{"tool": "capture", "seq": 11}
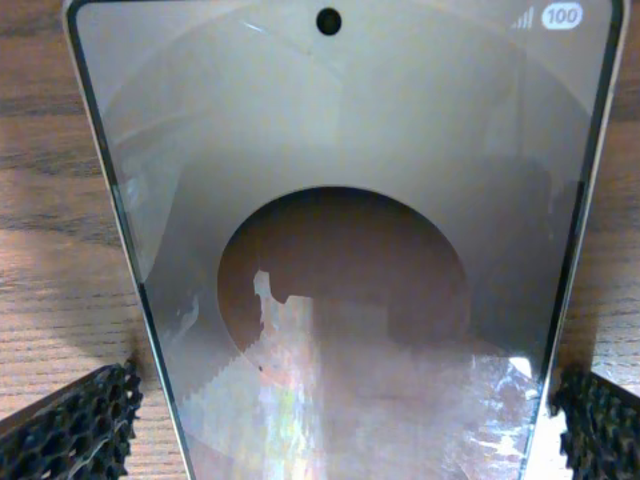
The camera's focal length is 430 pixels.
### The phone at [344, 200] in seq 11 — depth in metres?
approx. 0.075m

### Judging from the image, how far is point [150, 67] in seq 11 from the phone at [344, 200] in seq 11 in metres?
approx. 0.037m

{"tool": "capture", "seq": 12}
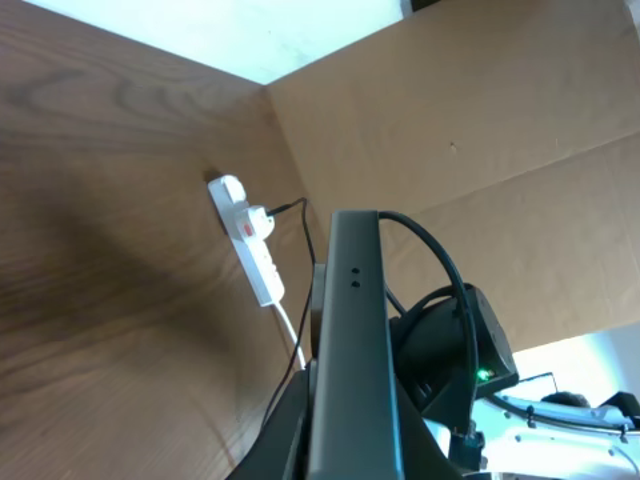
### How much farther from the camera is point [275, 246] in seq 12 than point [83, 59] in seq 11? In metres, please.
0.736m

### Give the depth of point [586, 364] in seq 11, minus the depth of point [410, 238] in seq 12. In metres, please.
-0.927m

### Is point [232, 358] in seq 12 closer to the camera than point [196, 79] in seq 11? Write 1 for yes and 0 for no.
0

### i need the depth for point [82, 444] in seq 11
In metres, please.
approx. 0.081m

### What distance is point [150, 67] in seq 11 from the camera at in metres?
approx. 0.070m

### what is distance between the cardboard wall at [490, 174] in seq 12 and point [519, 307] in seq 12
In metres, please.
approx. 0.320m

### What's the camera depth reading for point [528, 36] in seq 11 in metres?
approx. 0.061m

